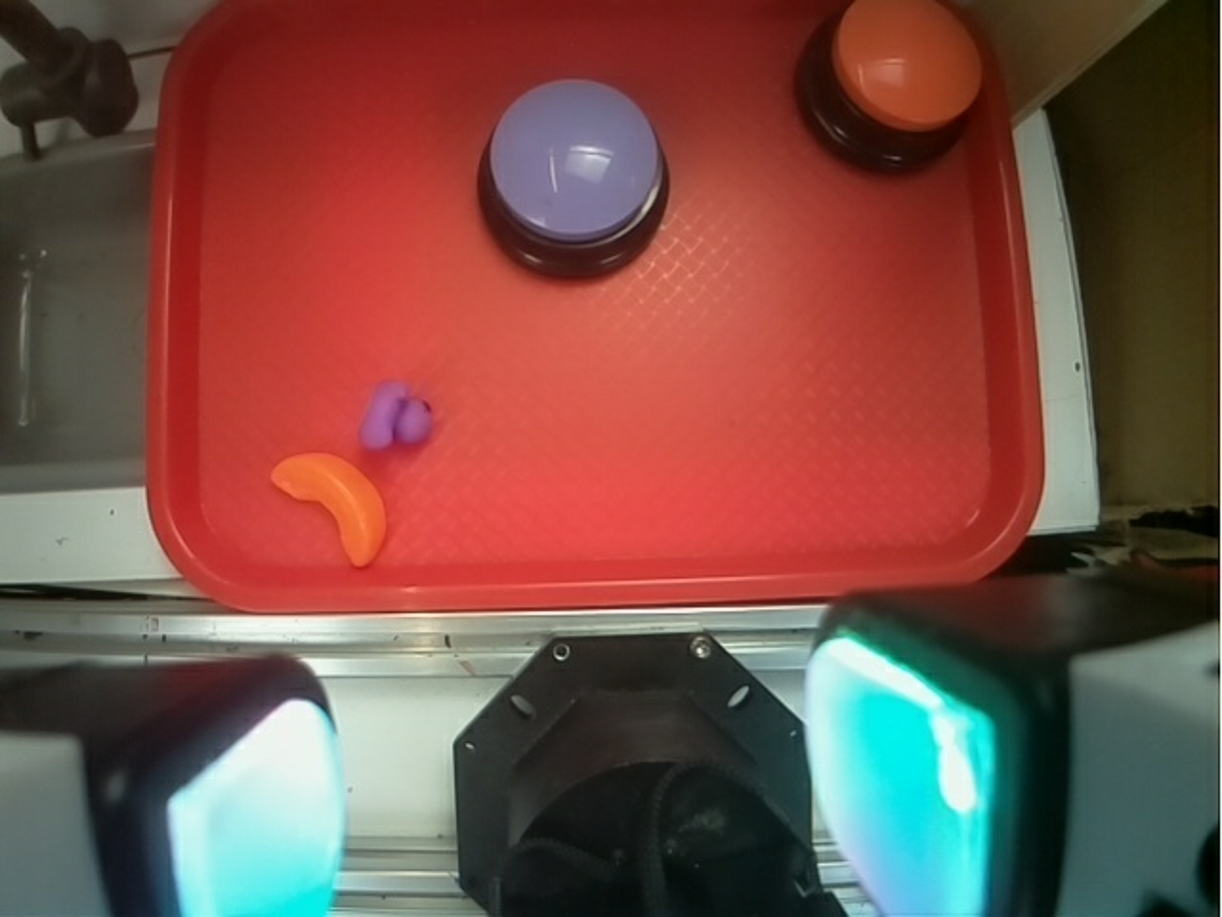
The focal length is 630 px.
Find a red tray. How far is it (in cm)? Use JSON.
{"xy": [787, 409], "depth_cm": 29.6}
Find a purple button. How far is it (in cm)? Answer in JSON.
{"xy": [575, 157], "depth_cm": 26.1}
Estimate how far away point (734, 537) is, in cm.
29.2
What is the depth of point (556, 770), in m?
0.218
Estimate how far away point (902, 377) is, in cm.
29.8
